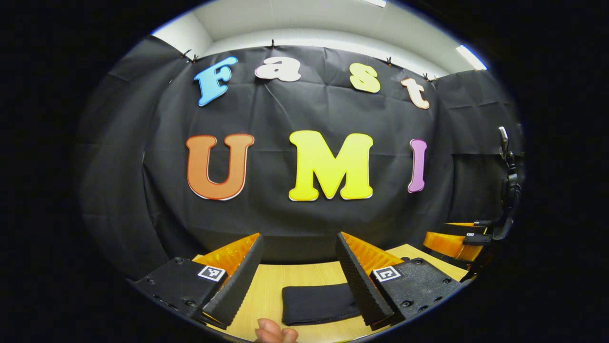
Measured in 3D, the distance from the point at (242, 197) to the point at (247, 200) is 2.3 cm.
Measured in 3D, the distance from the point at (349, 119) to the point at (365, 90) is 22.3 cm.
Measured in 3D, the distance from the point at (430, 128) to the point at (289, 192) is 86.3 cm.
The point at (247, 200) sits 55.2 cm from the camera.
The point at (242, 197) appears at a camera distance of 55.1 cm.
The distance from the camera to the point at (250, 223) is 54.3 cm.
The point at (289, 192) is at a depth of 56.3 cm.
